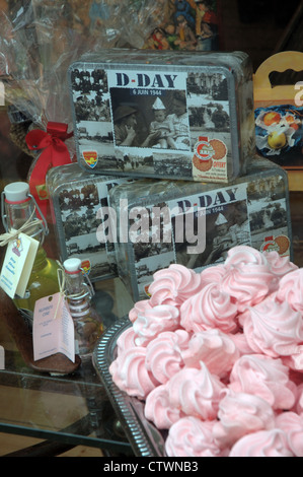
What distance is the red ribbon bow from the camera at? Measure in cm. Round it.

133 cm

Please compute the straight-line distance between the red ribbon bow at column 47, row 158 and the swirled meringue cookie at column 263, row 380. Measure in cm. Round it.

57 cm

Tell me the distance between the camera and the glass bottle at column 81, row 308. Measure in cm. Round it.

109 cm

Order the silver serving tray and the d-day commemorative tin at column 163, row 114 by distance to the camera: which is closest?

the silver serving tray

Please compare the spot at column 298, row 245 and the spot at column 208, row 358 and say which is nearer to the camera.

the spot at column 208, row 358

How far off is the swirled meringue cookie at column 263, row 380 from whoever took this picture? Measure in cm. Round it.

86 cm

How far from the camera would you say the spot at column 252, row 386 is? Measure in cm. Round it.

86 cm

